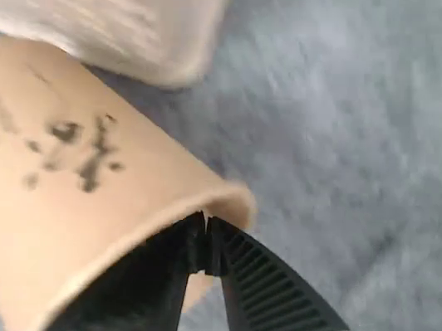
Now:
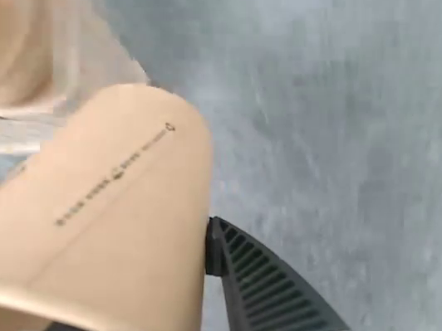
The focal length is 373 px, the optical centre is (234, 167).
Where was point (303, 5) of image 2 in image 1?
out of view
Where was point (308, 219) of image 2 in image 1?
[419, 306]
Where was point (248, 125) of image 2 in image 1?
[379, 115]
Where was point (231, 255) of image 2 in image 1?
on the gripper
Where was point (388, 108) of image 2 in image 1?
out of view
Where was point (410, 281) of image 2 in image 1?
out of view
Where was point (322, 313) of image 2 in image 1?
on the gripper
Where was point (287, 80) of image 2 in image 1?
out of view
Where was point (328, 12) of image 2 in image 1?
out of view
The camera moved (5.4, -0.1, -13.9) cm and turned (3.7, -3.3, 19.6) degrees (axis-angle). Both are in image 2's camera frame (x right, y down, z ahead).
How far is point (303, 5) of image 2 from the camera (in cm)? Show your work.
In image 1: out of view, so can't triangulate
Depth by eye ~ 31.3 cm
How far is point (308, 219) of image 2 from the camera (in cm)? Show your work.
In image 1: (419, 306)
Lens distortion: small
With the camera's turn undone = (419, 306) rotated by (-3.7, 3.3, -19.6) degrees = (493, 260)
Shift in x = 493 - 308 = 185 px
Pixels from centre = 493 - 234 = 259 px
Depth = (focal length * move right - pixels from centre * move ahead) / shift = (373 * 5.4 - 259 * (-13.9)) / 185 = (2014.2 - (-3600.1)) / 185 = 5614.3 / 185 = 30.3 cm
